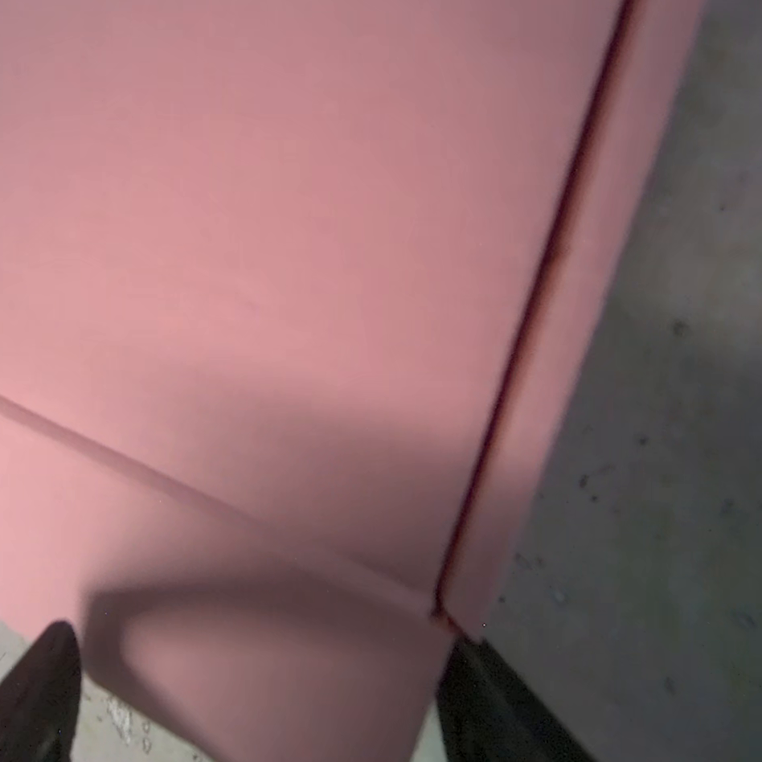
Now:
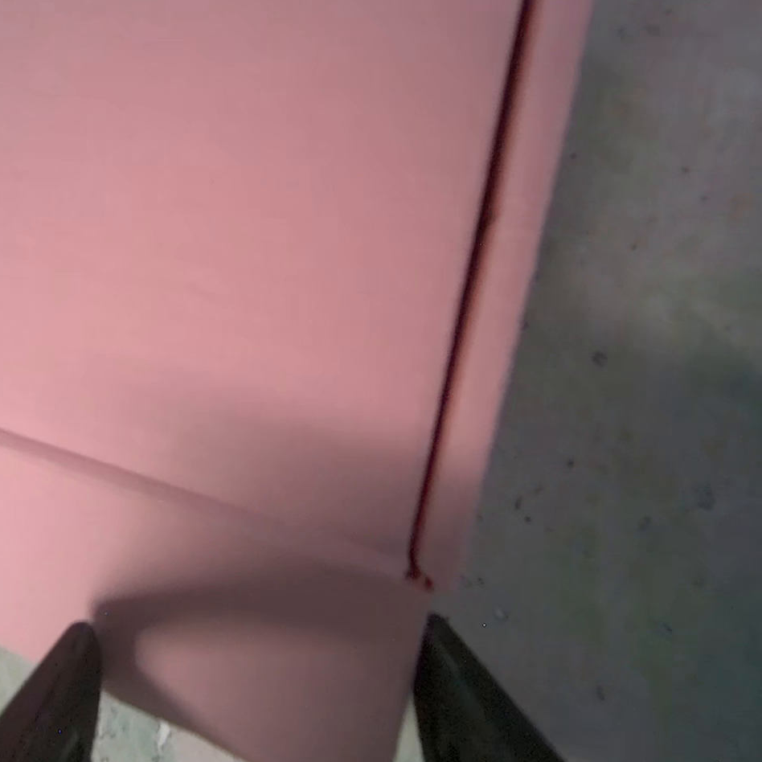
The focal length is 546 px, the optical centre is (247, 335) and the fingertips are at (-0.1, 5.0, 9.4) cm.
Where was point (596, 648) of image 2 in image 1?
[666, 637]
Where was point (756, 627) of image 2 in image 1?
out of view
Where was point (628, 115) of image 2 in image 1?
[721, 64]
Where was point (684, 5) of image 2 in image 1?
out of view
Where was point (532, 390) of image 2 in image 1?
[602, 362]
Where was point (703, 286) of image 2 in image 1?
out of view
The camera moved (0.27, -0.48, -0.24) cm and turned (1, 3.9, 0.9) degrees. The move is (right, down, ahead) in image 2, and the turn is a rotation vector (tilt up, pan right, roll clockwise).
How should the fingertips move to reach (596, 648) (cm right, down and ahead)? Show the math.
Match in image 1: (666, 637)
Lens distortion: small
Corrected for the turn = (666, 637) rotated by (-1, -3.9, -0.9) degrees = (618, 629)
Disparity in x = 618 - 596 = 22 px
Pixels from centre = 618 - 247 = 371 px
Depth = (focal length * move right - pixels from centre * move ahead) / disparity = (546 * 0.27 - 371 * (-0.24)) / 22 = (147.42 - (-89.04)) / 22 = 236.46 / 22 = 10.7 cm
Right of the camera: about 6.8 cm
Down from the camera: about 5.7 cm
From the fingertips = (right, down, depth) - fingertips = (6.8, 5.7, 10.7) - (-0.1, 5.0, 9.4) = (6.9, 0.7, 1.3) cm
If I closed now, would that point be between the fingertips? no
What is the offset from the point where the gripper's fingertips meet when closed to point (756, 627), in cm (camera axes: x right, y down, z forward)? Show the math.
Match in image 1: out of view, so can't triangulate
Depth by eye: about 9.7 cm
Right of the camera: about 9.1 cm
Down from the camera: about 4.9 cm
From the fingertips = (right, down, depth) - fingertips = (9.1, 4.9, 9.7) - (-0.1, 5.0, 9.4) = (9.2, -0.1, 0.3) cm
If I closed now, would that point be between the fingertips? no
